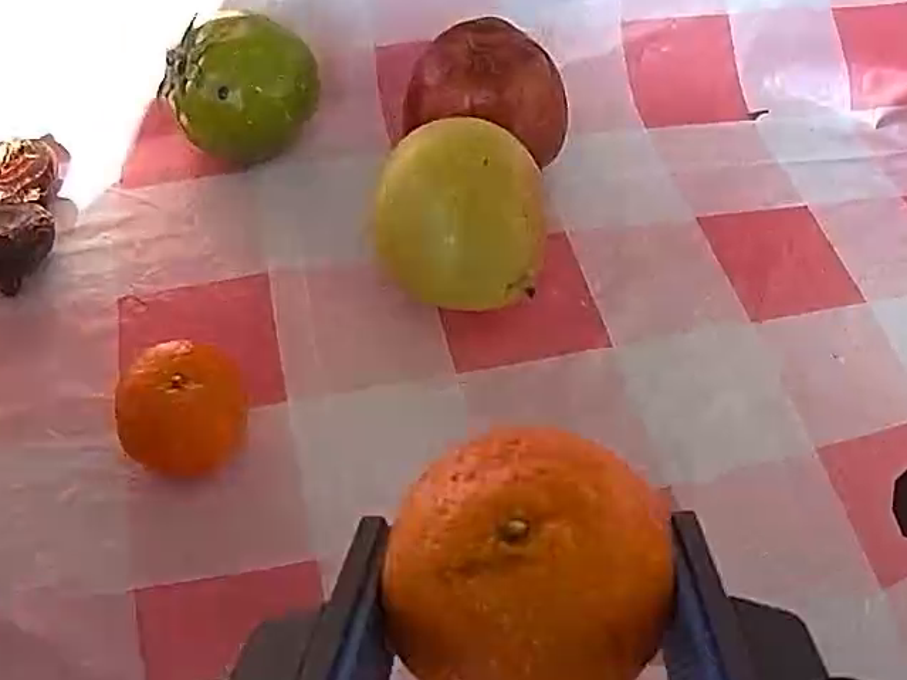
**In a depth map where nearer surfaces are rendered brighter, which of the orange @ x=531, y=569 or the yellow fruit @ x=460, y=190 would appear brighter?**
the orange

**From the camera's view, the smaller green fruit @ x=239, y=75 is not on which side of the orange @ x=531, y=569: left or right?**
right

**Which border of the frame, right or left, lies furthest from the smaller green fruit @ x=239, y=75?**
right

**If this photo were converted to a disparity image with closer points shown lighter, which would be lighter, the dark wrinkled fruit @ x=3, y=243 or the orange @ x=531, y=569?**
the orange

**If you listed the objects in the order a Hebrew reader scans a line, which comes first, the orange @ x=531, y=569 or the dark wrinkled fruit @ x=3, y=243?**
the orange

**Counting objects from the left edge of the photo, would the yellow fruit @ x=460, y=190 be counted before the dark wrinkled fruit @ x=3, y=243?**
no

